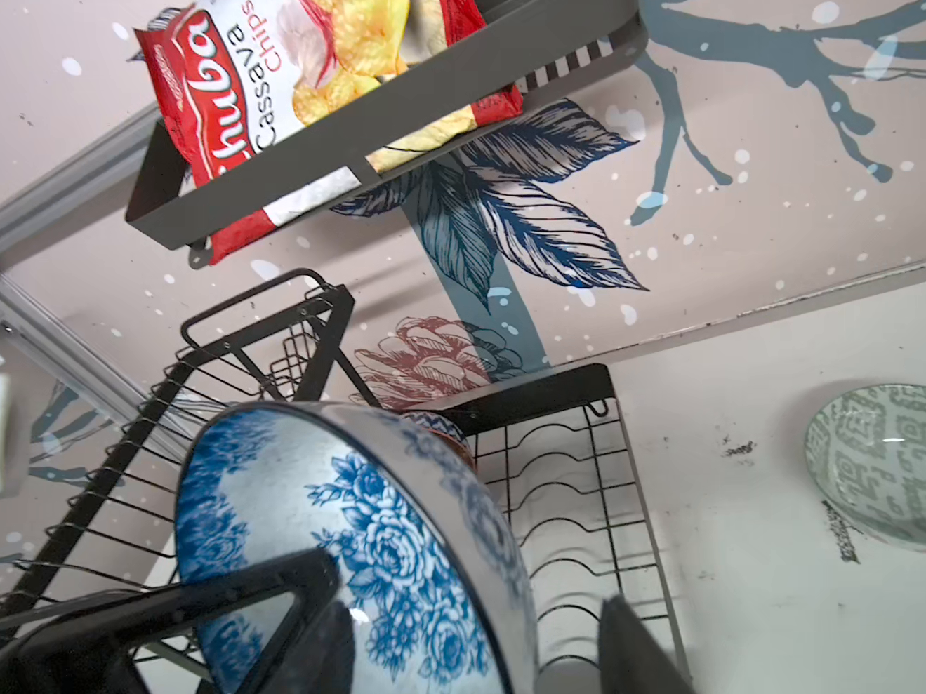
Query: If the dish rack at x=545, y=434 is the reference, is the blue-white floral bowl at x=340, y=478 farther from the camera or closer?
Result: Closer
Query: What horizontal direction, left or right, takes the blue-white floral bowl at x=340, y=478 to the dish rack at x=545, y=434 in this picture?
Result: Right
